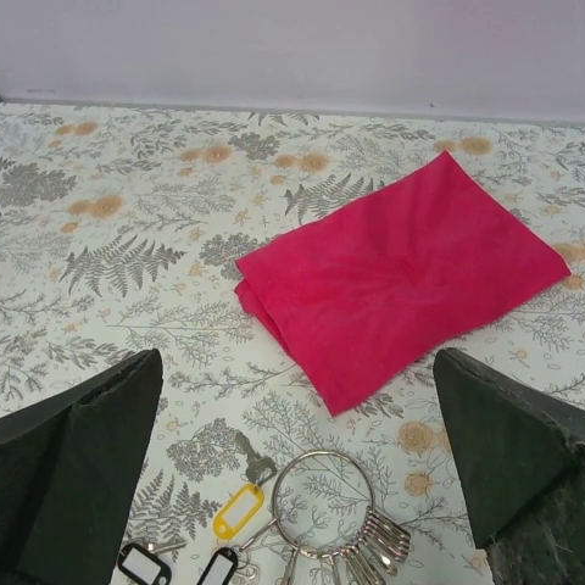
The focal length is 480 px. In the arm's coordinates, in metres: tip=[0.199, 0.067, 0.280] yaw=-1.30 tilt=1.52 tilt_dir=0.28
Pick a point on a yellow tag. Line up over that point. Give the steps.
Yellow tag: at (244, 505)
Spot straight below the gripper: (352, 534)
Error right in the picture ≈ -0.086 m
Error up in the picture ≈ 0.023 m
Picture right, in the arm's axes = (cos(yaw), sin(yaw)) = (cos(-1.30), sin(-1.30)) = (0.267, -0.964)
Picture up, in the arm's axes = (-sin(yaw), cos(yaw)) = (0.964, 0.267)
Move = error right · picture right + error up · picture up = -0.086 · (0.267, -0.964) + 0.023 · (0.964, 0.267) = (-0.001, 0.089) m
Goal = tip + move = (0.199, 0.067) + (-0.001, 0.089) = (0.198, 0.156) m
Distance to move = √((-0.001)² + 0.089²) = 0.089 m
Lined up already (within 0.02 m)? 0.089 ≥ 0.02, so no
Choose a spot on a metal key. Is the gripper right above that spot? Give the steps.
Metal key: at (261, 469)
Spot straight below the gripper: (352, 534)
Error right in the picture ≈ -0.074 m
Error up in the picture ≈ 0.052 m
Picture right, in the arm's axes = (cos(yaw), sin(yaw)) = (cos(-1.30), sin(-1.30)) = (0.267, -0.964)
Picture up, in the arm's axes = (-sin(yaw), cos(yaw)) = (0.964, 0.267)
Move = error right · picture right + error up · picture up = -0.074 · (0.267, -0.964) + 0.052 · (0.964, 0.267) = (0.030, 0.085) m
Goal = tip + move = (0.199, 0.067) + (0.030, 0.085) = (0.229, 0.152) m
Distance to move = √(0.030² + 0.085²) = 0.090 m
Lined up (within 0.02 m)? 0.090 ≥ 0.02, so no
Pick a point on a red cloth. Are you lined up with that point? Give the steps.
Red cloth: at (423, 261)
Spot straight below the gripper: (352, 534)
Error right in the picture ≈ 0.089 m
Error up in the picture ≈ 0.253 m
Picture right, in the arm's axes = (cos(yaw), sin(yaw)) = (cos(-1.30), sin(-1.30)) = (0.267, -0.964)
Picture up, in the arm's axes = (-sin(yaw), cos(yaw)) = (0.964, 0.267)
Move = error right · picture right + error up · picture up = 0.089 · (0.267, -0.964) + 0.253 · (0.964, 0.267) = (0.268, -0.018) m
Goal = tip + move = (0.199, 0.067) + (0.268, -0.018) = (0.467, 0.049) m
Distance to move = √(0.268² + (-0.018)²) = 0.269 m
Lined up (within 0.02 m)? 0.269 ≥ 0.02, so no
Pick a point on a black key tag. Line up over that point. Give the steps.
Black key tag: at (141, 566)
Spot straight below the gripper: (352, 534)
Error right in the picture ≈ -0.165 m
Error up in the picture ≈ -0.022 m
Picture right, in the arm's axes = (cos(yaw), sin(yaw)) = (cos(-1.30), sin(-1.30)) = (0.267, -0.964)
Picture up, in the arm's axes = (-sin(yaw), cos(yaw)) = (0.964, 0.267)
Move = error right · picture right + error up · picture up = -0.165 · (0.267, -0.964) + (-0.022) · (0.964, 0.267) = (-0.065, 0.153) m
Goal = tip + move = (0.199, 0.067) + (-0.065, 0.153) = (0.134, 0.220) m
Distance to move = √((-0.065)² + 0.153²) = 0.166 m
Lined up already (within 0.02 m)? 0.166 ≥ 0.02, so no
